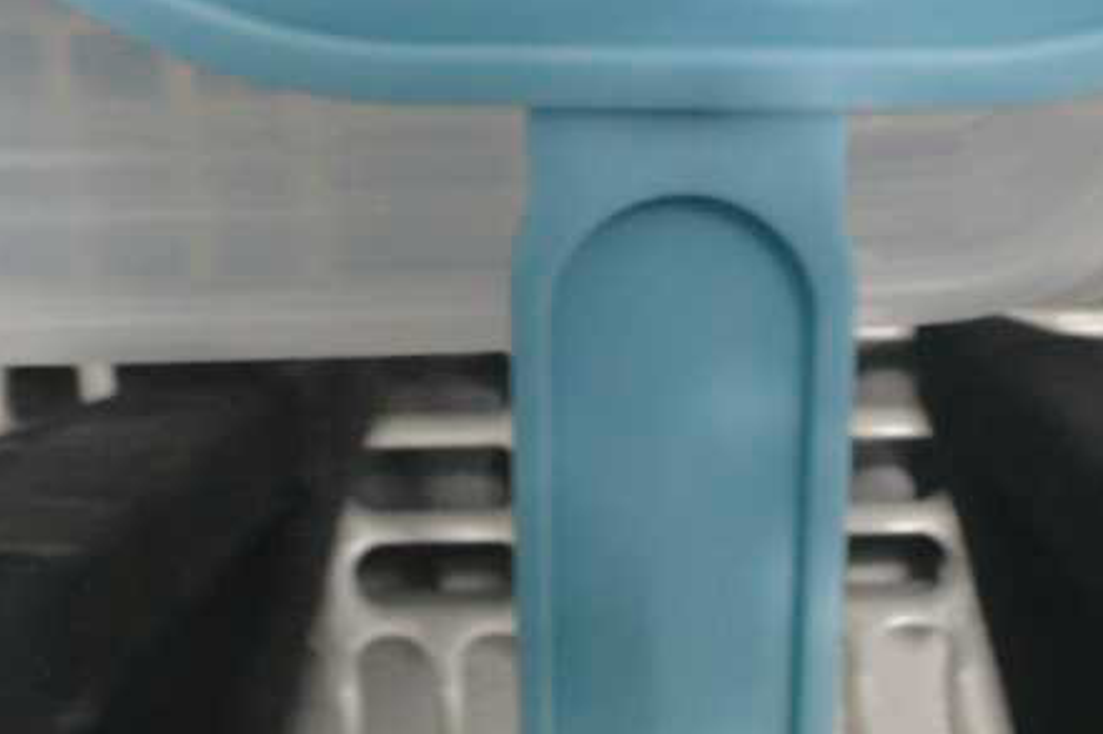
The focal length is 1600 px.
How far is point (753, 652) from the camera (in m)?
0.12
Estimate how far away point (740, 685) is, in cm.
12.0
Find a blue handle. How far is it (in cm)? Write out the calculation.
Location: (688, 499)
Endpoints: (515, 462), (846, 462)
Span in pixels = 846 − 515 = 331 px
True span ≈ 2.4 cm
Distance = focal length × true span / span in pixels = 1600 × 2.4 / 331 = 11.6 cm
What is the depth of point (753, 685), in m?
0.12
